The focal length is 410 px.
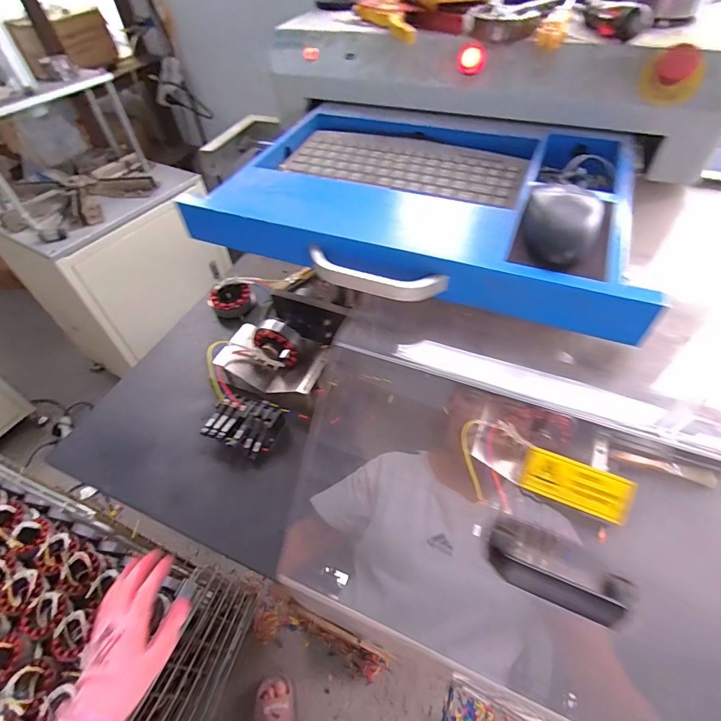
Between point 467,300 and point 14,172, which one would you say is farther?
point 14,172

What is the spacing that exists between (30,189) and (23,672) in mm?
1459

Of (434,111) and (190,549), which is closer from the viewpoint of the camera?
(434,111)

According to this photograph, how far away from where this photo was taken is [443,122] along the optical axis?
1.801ft

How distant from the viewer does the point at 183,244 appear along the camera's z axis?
1.488m

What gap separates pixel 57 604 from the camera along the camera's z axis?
0.883 meters

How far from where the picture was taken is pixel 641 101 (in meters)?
0.461

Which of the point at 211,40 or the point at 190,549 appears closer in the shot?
the point at 190,549

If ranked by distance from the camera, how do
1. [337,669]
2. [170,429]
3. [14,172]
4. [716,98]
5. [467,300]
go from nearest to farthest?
[467,300]
[716,98]
[170,429]
[337,669]
[14,172]

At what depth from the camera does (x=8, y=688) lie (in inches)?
30.97

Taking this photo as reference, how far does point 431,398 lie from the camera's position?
813 millimetres

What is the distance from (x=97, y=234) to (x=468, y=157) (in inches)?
45.13

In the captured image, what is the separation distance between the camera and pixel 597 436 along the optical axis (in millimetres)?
565

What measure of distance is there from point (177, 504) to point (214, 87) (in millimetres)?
1687

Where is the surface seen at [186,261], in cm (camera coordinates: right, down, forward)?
(-64.5, -36.6, 152.4)

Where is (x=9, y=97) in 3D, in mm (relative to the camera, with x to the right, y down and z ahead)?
(-936, -702, 1097)

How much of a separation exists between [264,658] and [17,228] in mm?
1446

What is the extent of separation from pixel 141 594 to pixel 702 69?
83.1cm

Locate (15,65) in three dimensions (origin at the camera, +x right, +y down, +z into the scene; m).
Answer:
(-0.899, -0.770, 1.072)

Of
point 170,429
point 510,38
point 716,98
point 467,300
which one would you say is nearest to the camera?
point 467,300

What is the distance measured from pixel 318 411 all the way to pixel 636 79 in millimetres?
600

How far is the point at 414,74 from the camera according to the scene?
1.782 ft

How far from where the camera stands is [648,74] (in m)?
0.448
